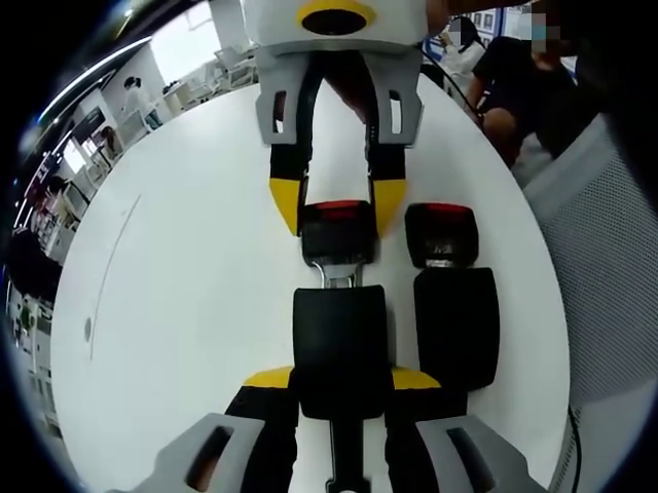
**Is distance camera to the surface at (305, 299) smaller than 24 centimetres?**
yes

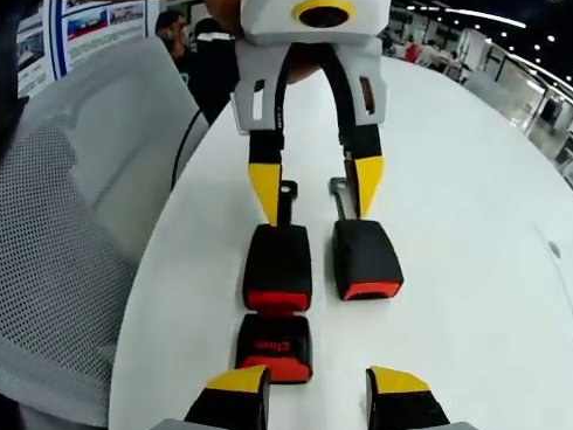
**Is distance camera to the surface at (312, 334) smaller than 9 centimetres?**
no

